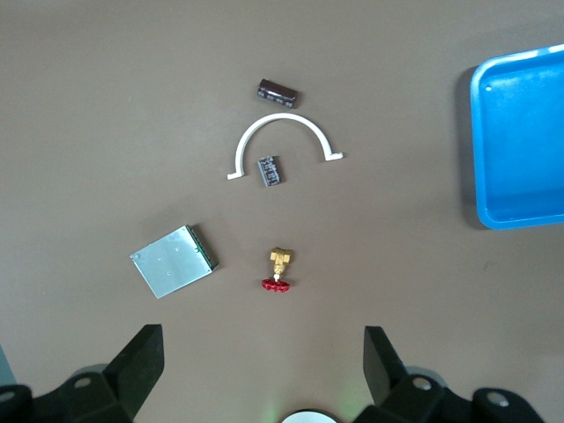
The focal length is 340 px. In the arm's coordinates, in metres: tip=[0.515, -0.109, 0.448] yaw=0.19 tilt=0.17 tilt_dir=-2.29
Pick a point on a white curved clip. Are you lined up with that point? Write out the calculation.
White curved clip: pixel (330, 156)
Spot straight below the gripper: (312, 201)
Gap right in the image: about 0.030 m
Gap up in the image: about 0.079 m
Image right, in the arm's axes = (cos(yaw), sin(yaw)) = (cos(0.19), sin(0.19)) = (0.982, 0.189)
Image up, in the arm's axes = (-sin(yaw), cos(yaw)) = (-0.189, 0.982)
Move = gap right * image right + gap up * image up = 0.030 * (0.982, 0.189) + 0.079 * (-0.189, 0.982) = (0.015, 0.083) m
Goal = tip + move = (0.515, -0.109) + (0.015, 0.083) = (0.530, -0.026) m
Length of the move = sqrt(0.015^2 + 0.083^2) = 0.084 m
Lined up (within 0.02 m)? 0.084 >= 0.02, so no
